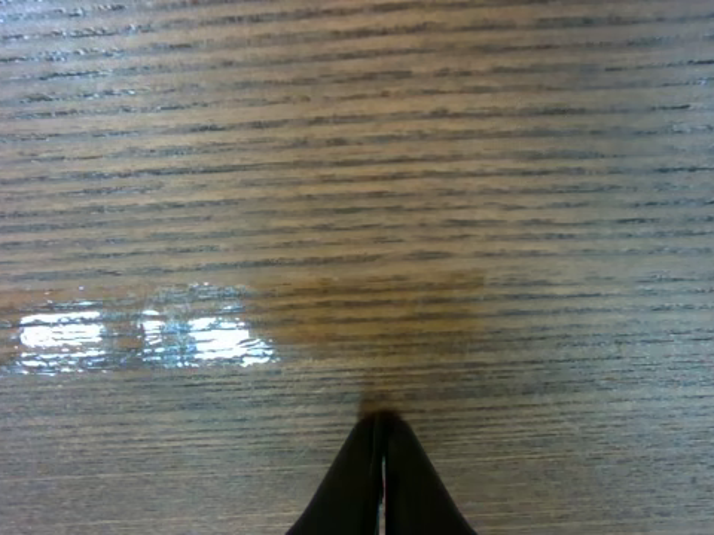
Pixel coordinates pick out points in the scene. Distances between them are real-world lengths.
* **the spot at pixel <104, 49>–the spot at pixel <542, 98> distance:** 6.0cm
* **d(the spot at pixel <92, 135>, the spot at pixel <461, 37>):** 5.4cm
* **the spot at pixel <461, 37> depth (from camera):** 6.4cm
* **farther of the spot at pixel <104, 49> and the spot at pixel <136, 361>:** the spot at pixel <136, 361>
